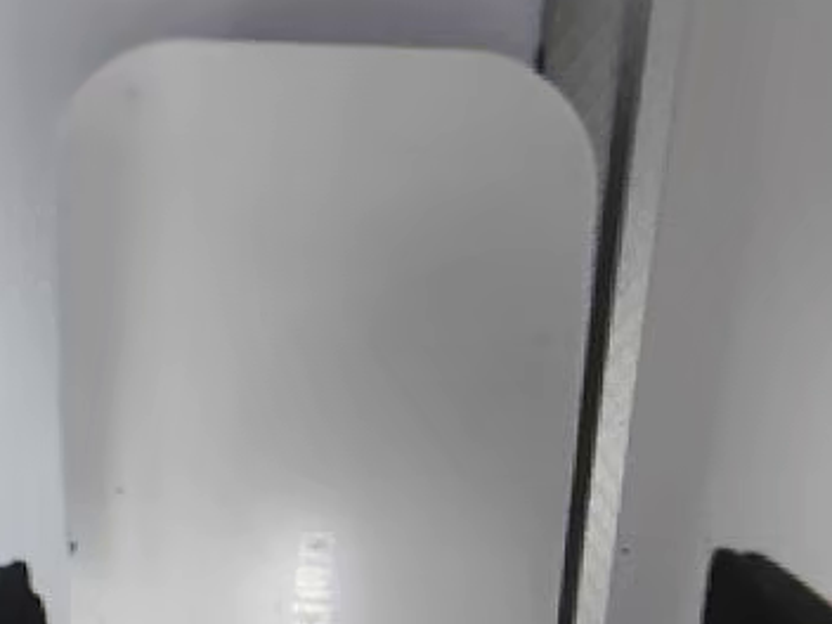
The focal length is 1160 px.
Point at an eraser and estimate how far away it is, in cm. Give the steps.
Location: (327, 507)
Edge pixels: (68, 502), (567, 514)
Size in the image = √((567 − 68)² + (514 − 502)²) = 499 px
True size ≈ 6.3 cm
Depth = focal length × true size / size in the image = 1160 × 6.3 / 499 = 14.6 cm
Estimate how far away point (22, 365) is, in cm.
17.9
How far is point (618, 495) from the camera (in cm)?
19.1
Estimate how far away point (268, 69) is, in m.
0.131
